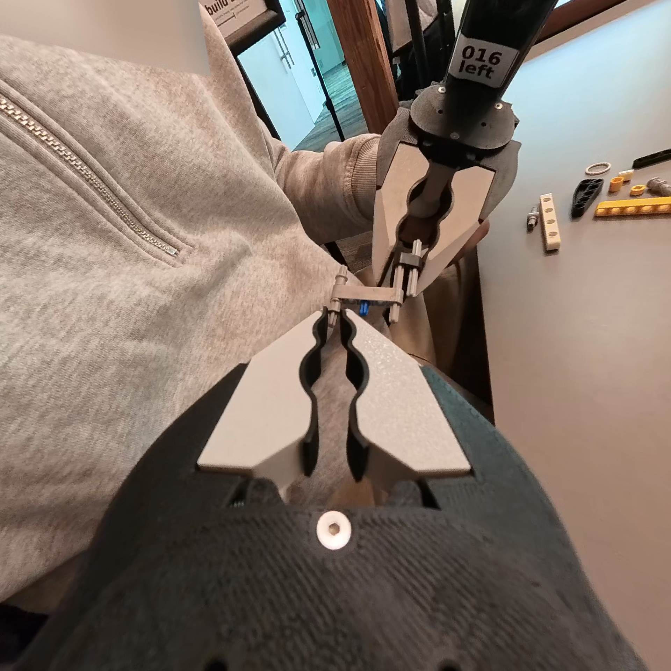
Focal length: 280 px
- When you look at this photo, can you tell me which of the two, the spot at pixel (406, 49) or the spot at pixel (350, 570), is positioned farther away from the camera that took it?
= spot at pixel (406, 49)
- Could you work out the distance between the spot at pixel (189, 228) and the spot at pixel (337, 371)? Give it in centimetres. Leave out the unit.
= 15.3
- How far back from the spot at pixel (596, 554) is the spot at pixel (189, 228) along the optical axis? Give it in centimetres. Leave out the unit.
= 9.4
- Guess how far the spot at pixel (337, 371) is from the lens. Give it in centimetres. Leave out the unit.
= 19.4
- How far is the spot at pixel (577, 247) from where the picture was taken? Give it in centimetres. Leave out the unit.
= 21.0
- From where this photo was taken, how far away is the spot at pixel (648, 224)? Give it in centimetres. Leave out the unit.
= 19.6
